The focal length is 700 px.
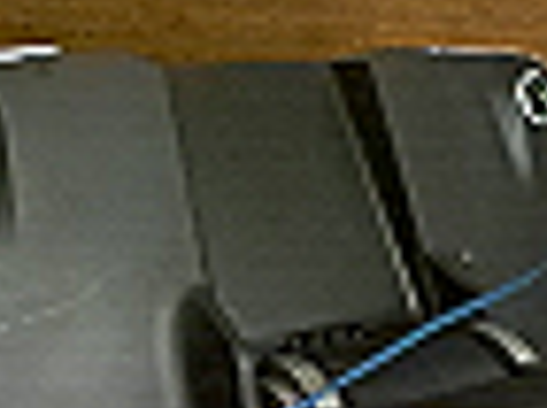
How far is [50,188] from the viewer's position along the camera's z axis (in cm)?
46.7

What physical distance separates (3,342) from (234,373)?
0.15m

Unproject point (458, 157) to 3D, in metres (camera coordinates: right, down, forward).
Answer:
(0.160, -0.041, 0.627)

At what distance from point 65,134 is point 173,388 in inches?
7.49

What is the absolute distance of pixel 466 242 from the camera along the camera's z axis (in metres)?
0.60

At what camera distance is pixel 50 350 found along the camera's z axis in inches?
17.27

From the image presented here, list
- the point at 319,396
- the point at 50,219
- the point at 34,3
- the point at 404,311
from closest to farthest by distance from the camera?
the point at 319,396
the point at 50,219
the point at 404,311
the point at 34,3

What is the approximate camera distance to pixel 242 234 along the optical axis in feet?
1.80

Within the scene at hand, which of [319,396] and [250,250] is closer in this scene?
[319,396]

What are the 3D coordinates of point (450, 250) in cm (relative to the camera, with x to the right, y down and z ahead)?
(14.4, 3.8, 58.9)

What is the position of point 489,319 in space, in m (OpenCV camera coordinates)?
(0.173, 0.093, 0.584)

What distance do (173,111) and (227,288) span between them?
0.14m

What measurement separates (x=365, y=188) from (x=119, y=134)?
227 mm

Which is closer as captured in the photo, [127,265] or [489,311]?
[127,265]

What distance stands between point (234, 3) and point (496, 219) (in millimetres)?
376

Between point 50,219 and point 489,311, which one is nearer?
point 50,219

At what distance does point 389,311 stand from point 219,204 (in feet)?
0.54

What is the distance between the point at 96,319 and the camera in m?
0.45

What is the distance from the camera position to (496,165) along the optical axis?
64.3 centimetres

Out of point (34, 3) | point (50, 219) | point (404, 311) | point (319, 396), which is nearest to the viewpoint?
point (319, 396)

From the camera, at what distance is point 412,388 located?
0.43 m

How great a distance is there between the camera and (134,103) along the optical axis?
0.51 meters

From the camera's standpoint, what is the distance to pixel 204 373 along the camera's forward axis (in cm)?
46.1
